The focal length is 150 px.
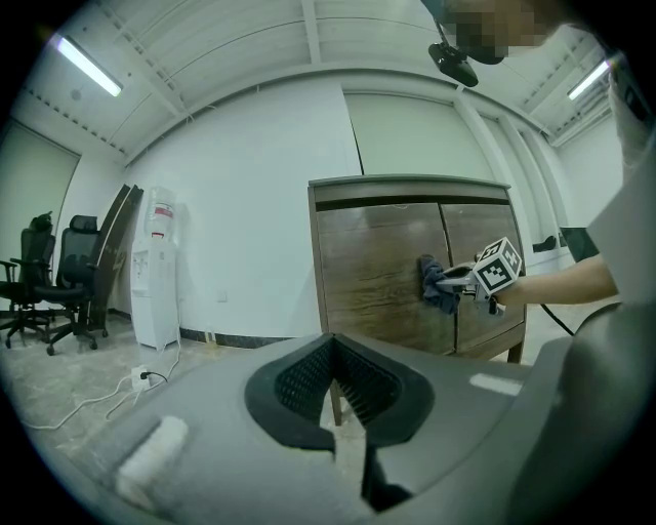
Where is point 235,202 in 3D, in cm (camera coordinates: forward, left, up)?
(98.9, 69.0, 41.6)

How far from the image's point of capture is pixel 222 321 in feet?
3.04

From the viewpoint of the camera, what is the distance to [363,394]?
71mm

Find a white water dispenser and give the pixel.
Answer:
(153, 266)

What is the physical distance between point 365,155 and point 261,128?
0.94 m

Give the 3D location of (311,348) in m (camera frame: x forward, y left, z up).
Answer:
(0.085, 0.011, -0.053)

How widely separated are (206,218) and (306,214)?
2.683ft

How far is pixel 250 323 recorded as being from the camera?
0.91 meters

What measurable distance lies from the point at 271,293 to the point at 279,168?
871mm

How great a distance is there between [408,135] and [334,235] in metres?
1.54

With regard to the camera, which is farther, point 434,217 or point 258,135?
point 258,135

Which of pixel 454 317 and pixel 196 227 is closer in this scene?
pixel 454 317

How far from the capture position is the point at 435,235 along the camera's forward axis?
0.38 m

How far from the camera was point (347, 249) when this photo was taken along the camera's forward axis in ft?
1.26

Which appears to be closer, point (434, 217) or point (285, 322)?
point (434, 217)

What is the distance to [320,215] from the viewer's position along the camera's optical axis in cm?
39.5

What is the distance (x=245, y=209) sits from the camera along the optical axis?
3.207 feet

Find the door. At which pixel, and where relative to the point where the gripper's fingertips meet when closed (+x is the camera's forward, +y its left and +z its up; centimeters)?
[373,266], offset (26.9, -10.1, 3.7)

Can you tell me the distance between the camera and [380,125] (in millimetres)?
1179

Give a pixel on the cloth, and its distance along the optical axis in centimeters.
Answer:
(432, 280), 34.4 centimeters
